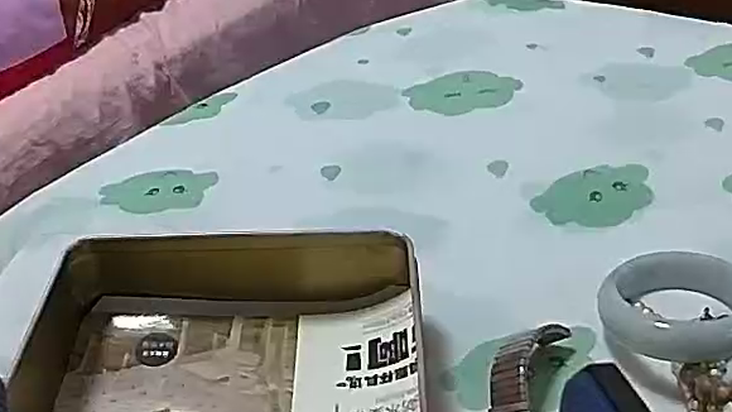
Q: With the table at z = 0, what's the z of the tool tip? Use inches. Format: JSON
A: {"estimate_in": 5.7}
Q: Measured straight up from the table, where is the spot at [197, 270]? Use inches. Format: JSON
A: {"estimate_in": 0.8}
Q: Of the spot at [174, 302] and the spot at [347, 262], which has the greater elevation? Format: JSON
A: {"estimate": "spot at [347, 262]"}
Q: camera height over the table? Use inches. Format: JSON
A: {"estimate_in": 9.7}
